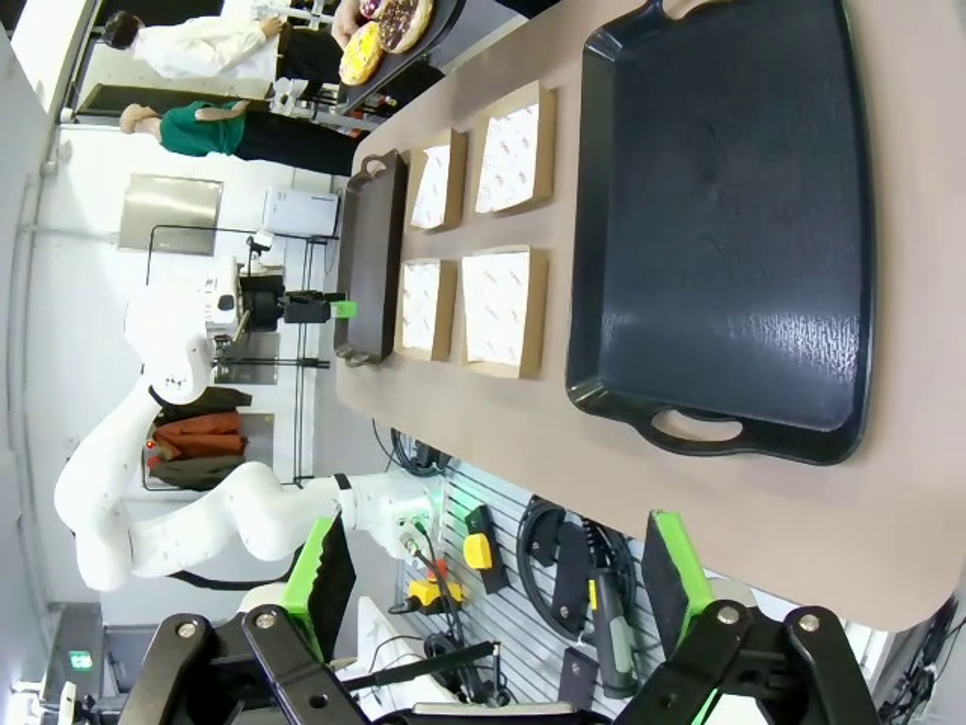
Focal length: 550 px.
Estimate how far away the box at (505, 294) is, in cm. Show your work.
Physical span ≈ 14.8 cm
Edges: (505, 248), (505, 376)
Span in the image = 376 - 248 = 128 px
Distance = focal length × physical span / span in the image = 550 × 14.8 / 128 = 63.6 cm
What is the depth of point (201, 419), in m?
3.581
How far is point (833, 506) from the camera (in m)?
0.316
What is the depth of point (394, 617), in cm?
125.1
